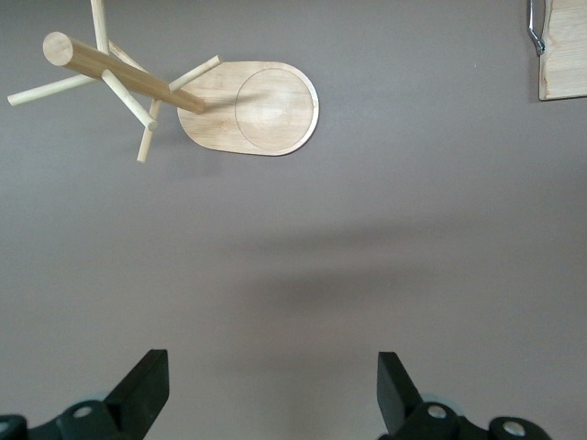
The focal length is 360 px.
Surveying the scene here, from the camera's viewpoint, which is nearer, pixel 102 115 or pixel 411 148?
pixel 411 148

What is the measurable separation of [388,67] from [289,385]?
0.541 meters

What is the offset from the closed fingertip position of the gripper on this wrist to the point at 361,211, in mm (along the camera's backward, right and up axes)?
(-389, 112, 82)

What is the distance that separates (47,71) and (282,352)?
1.974 ft

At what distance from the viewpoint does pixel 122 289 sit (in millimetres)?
621

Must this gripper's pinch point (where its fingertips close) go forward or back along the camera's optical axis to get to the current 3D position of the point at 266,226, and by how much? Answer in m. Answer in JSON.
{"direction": "forward", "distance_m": 0.409}

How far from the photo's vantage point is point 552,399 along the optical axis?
0.573 metres

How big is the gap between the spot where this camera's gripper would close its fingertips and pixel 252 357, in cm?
48.9

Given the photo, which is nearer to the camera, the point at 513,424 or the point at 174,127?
the point at 513,424

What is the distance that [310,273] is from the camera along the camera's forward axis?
1.901 ft

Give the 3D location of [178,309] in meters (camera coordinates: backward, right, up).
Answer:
(-0.616, -0.205, -0.149)

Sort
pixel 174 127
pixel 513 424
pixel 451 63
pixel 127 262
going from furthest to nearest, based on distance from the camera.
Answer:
pixel 127 262 > pixel 174 127 > pixel 451 63 > pixel 513 424

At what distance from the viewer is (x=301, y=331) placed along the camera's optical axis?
0.598 m

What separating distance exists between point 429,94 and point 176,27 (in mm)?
392

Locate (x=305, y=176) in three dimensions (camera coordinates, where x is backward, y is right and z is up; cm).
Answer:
(-55.3, 1.5, 7.4)

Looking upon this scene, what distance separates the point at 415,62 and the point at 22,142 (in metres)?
0.645

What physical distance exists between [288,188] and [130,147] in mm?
267

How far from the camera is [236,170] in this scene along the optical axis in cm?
56.3

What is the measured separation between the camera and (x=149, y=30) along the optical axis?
0.540m

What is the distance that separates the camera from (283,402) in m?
0.626

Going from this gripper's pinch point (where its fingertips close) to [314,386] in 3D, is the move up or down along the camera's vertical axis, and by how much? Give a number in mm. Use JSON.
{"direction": "down", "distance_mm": 220}

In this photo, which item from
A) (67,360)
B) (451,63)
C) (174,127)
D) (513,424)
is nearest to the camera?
(513,424)

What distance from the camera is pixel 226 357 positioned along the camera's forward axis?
62.2cm

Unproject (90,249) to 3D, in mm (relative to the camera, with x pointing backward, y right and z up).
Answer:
(-614, -358, -45)

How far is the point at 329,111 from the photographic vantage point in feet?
1.747

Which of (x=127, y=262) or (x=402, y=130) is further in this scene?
(x=127, y=262)

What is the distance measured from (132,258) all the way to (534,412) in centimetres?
71.9
